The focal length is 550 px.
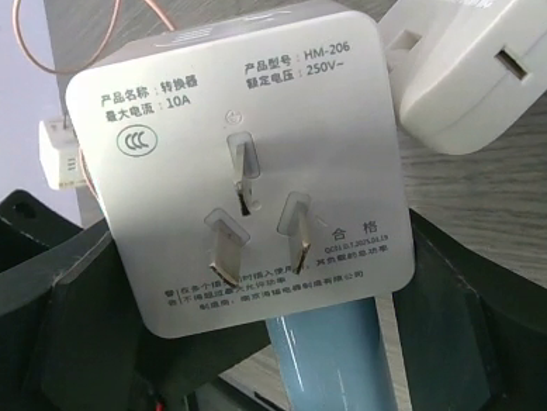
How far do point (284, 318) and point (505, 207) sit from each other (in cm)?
9.2

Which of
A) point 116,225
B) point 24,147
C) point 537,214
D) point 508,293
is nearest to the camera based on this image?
point 508,293

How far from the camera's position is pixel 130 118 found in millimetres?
100

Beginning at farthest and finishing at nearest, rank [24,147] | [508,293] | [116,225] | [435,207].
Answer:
[24,147], [435,207], [116,225], [508,293]

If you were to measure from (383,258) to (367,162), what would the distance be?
0.070 feet

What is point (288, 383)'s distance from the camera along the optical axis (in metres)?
0.138

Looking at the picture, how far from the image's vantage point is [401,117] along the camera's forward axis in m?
0.104

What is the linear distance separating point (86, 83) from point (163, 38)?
2.8 cm

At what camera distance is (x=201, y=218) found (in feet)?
0.353

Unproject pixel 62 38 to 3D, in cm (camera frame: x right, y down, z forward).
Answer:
(-26.2, -20.6, 66.7)

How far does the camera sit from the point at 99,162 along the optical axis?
10.3cm

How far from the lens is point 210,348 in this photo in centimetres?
20.7

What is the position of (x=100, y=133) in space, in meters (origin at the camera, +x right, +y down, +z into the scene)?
(-0.032, -0.013, 0.101)

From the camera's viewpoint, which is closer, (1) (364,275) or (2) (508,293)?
(2) (508,293)

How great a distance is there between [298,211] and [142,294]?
3.7 centimetres

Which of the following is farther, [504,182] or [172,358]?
[172,358]

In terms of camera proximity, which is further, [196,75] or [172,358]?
[172,358]

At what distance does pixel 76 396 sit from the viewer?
98mm

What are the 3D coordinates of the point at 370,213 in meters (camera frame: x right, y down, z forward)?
(0.019, 0.001, 0.109)

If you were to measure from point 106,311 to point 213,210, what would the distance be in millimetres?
29

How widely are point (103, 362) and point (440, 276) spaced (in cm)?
6.7

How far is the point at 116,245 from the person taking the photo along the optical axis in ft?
0.374

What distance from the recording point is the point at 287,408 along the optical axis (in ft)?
1.117
